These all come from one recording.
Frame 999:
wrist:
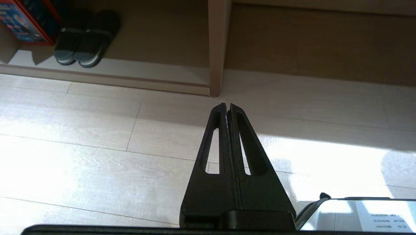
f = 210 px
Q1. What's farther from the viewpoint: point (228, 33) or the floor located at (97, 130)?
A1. Point (228, 33).

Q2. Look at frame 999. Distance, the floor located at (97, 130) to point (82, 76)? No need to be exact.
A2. 222 millimeters.

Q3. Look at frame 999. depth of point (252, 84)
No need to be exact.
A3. 824 millimeters.

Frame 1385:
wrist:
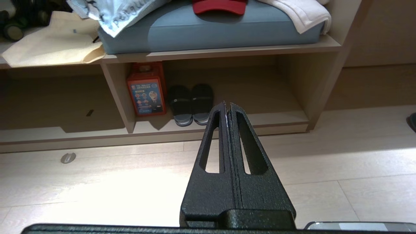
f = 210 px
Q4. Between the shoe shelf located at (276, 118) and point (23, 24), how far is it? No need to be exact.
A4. 1106 millimeters.

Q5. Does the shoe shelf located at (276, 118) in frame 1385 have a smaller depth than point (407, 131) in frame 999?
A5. No.

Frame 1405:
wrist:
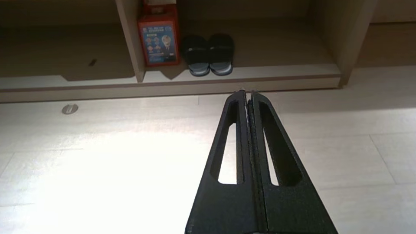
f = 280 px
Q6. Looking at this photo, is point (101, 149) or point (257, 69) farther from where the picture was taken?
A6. Point (257, 69).

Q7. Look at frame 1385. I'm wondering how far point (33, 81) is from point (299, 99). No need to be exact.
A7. 1461 millimeters.

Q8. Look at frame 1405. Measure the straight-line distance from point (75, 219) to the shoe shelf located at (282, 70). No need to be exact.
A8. 871 millimeters.

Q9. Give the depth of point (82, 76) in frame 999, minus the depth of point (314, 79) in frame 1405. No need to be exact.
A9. -295 millimeters.

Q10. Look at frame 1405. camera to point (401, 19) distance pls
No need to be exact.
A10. 1464 millimeters.

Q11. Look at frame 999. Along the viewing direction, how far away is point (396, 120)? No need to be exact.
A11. 745 millimeters.

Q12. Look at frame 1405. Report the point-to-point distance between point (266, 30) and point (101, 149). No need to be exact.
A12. 904 millimeters.

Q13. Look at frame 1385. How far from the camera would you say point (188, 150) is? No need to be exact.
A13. 933 millimeters.

